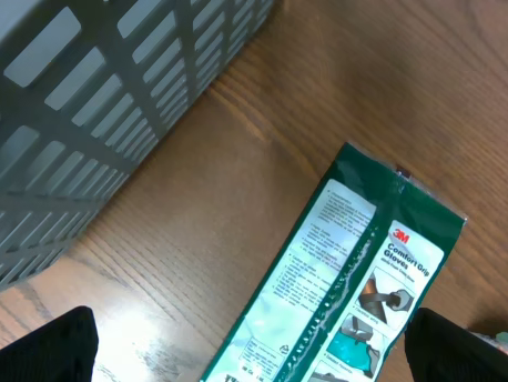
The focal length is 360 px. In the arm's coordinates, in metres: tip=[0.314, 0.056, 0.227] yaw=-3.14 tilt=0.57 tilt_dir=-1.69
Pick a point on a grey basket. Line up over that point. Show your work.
Grey basket: at (16, 157)
Where the gripper would land: (226, 266)
Gap right in the picture ≈ -0.080 m
Gap up in the picture ≈ 0.051 m
Picture right, in the arm's axes = (cos(yaw), sin(yaw)) = (cos(-3.14), sin(-3.14)) = (-1.000, -0.002)
Picture up, in the arm's axes = (-sin(yaw), cos(yaw)) = (0.002, -1.000)
Move = gap right × picture right + gap up × picture up = -0.080 × (-1.000, -0.002) + 0.051 × (0.002, -1.000) = (0.080, -0.051) m
New position = tip + move = (0.314, 0.056) + (0.080, -0.051) = (0.394, 0.005) m
Distance to move = √(0.080² + (-0.051)²) = 0.095 m
Lined up before the move (within 0.02 m)? 0.095 ≥ 0.02, so no
